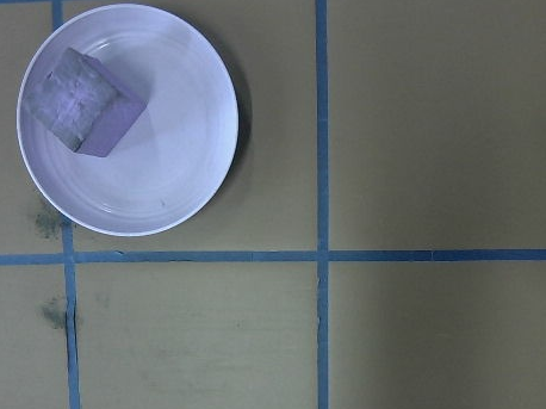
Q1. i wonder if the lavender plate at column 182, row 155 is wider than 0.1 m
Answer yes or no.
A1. Yes

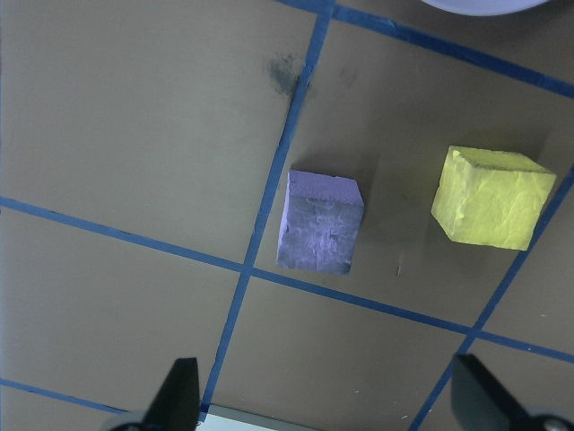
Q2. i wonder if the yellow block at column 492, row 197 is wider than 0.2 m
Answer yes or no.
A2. No

